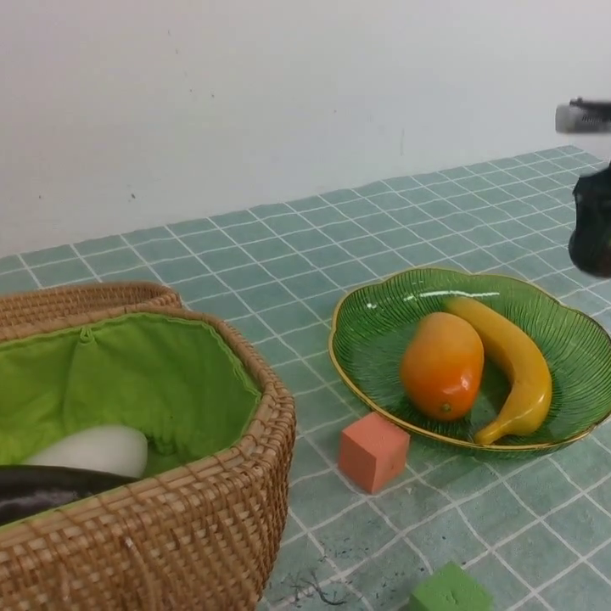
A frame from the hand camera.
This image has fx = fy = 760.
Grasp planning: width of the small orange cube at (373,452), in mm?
54
